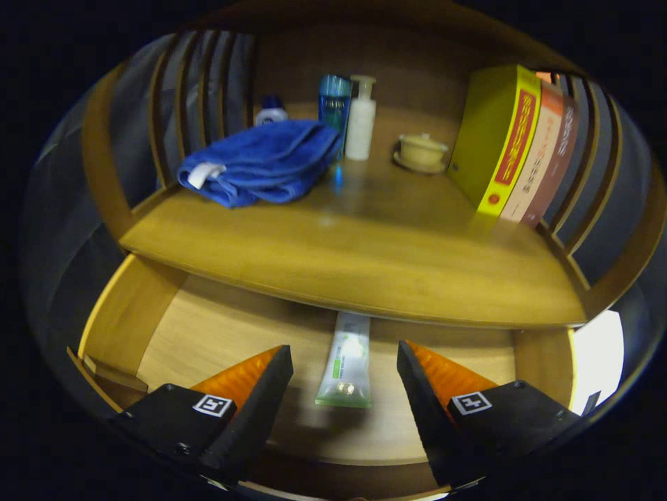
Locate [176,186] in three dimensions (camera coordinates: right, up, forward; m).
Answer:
(-0.229, 0.109, 0.260)

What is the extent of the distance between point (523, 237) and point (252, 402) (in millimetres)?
329

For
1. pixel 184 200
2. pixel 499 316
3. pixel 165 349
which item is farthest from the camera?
pixel 184 200

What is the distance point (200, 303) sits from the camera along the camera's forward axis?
0.24 meters

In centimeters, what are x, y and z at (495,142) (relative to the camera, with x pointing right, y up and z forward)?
(20.1, 16.1, 20.0)

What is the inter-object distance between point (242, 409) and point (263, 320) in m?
0.18

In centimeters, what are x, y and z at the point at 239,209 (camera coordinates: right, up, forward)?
(-10.2, 5.2, 22.8)

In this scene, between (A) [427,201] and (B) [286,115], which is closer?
(A) [427,201]

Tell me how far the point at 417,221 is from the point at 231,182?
198 mm

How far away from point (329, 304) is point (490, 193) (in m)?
0.26

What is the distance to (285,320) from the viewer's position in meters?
0.24

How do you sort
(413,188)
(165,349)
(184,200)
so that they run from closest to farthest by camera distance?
(165,349)
(184,200)
(413,188)

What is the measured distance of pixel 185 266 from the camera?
0.17m

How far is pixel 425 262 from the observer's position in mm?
177

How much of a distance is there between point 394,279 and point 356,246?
0.05 m

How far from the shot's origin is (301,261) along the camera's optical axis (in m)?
0.17

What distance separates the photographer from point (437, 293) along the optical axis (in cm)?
15.1

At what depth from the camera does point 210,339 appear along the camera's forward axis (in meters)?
0.21

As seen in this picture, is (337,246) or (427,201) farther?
(427,201)

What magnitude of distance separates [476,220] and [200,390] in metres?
0.31

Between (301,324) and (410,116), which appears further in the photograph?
(410,116)

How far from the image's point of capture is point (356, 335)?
0.696 feet

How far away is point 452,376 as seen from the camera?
0.08 metres
